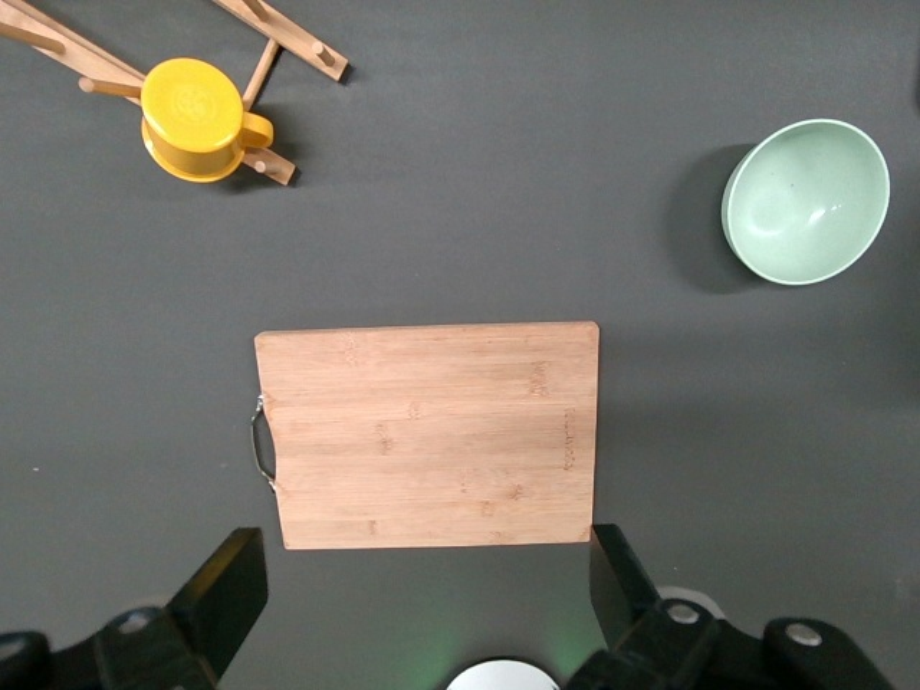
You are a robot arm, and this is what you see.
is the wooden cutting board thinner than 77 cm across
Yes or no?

yes

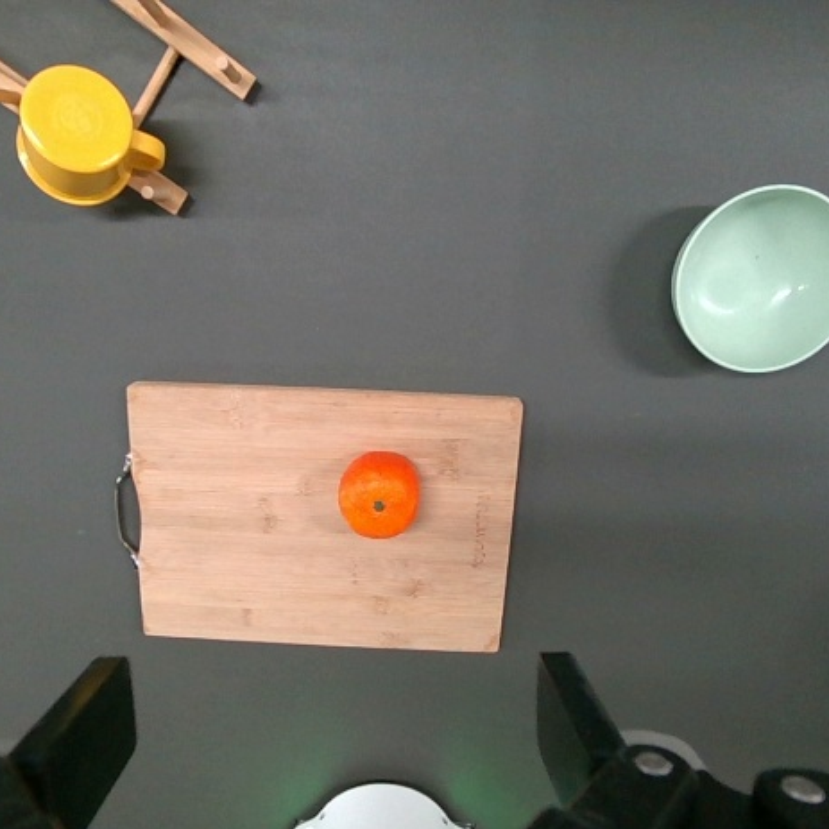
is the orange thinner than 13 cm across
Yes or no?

yes

